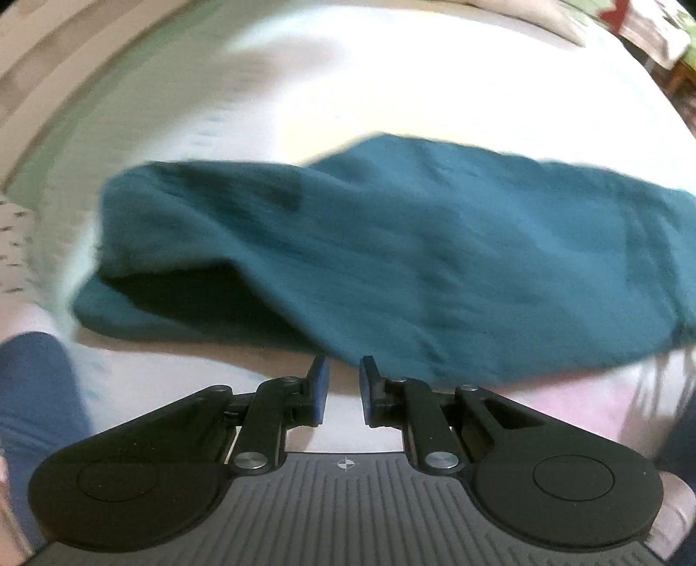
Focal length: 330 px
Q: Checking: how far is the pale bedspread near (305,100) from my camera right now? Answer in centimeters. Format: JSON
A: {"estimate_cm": 32}
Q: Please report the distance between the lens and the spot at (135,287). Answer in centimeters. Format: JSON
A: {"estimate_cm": 21}
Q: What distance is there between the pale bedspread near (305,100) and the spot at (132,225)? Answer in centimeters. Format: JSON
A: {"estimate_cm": 24}
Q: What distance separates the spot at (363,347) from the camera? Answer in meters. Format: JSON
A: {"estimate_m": 0.19}
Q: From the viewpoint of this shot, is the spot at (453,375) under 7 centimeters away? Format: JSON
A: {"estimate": false}
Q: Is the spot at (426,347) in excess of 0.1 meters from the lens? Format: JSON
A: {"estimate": true}
